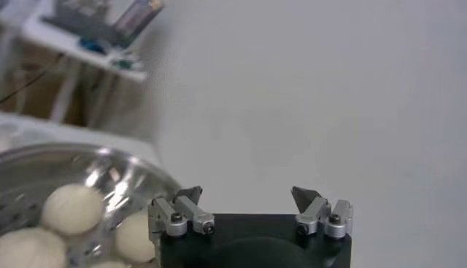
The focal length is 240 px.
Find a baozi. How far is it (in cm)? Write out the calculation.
Location: (72, 210)
Edges: (46, 201), (100, 219)
Size in the image = sqrt((100 - 46)^2 + (219 - 201)^2) = 57 px
Physical size: about 8.0 cm
Depth = focal length * physical size / size in the image = 240 * 8.0 / 57 = 33.7 cm
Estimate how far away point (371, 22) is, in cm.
42.1
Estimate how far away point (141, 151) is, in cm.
84.6
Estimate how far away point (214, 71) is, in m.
0.764
